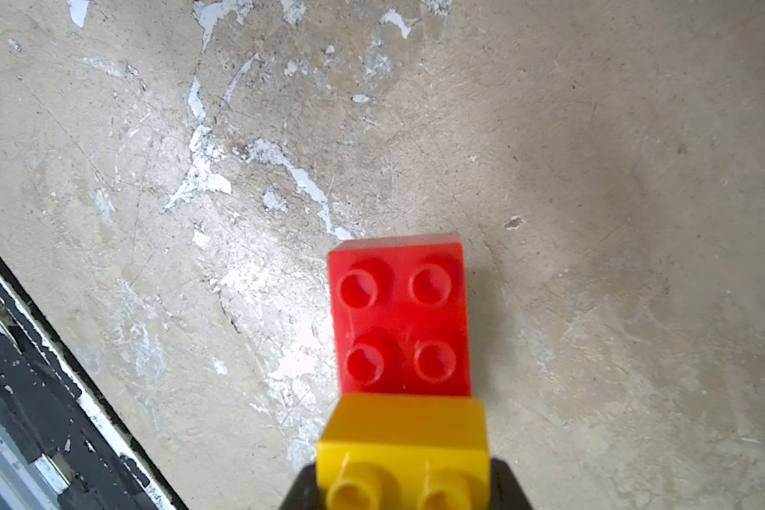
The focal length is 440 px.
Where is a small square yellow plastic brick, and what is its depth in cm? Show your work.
Location: (403, 448)
Opposite edges: (325, 506), (487, 508)
Apparent size = √((487 - 325)² + (508 - 506)²) = 162 px
Actual size ≈ 2.9 cm
Distance = focal length × actual size / apparent size = 440 × 2.9 / 162 = 7.9 cm
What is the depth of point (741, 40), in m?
0.210
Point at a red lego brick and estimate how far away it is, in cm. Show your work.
Location: (399, 280)
Opposite edges: (333, 323), (466, 313)
Apparent size = √((466 - 333)² + (323 - 313)²) = 133 px
Actual size ≈ 3.1 cm
Distance = focal length × actual size / apparent size = 440 × 3.1 / 133 = 10.3 cm
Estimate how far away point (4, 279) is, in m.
0.261
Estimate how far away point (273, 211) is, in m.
0.241
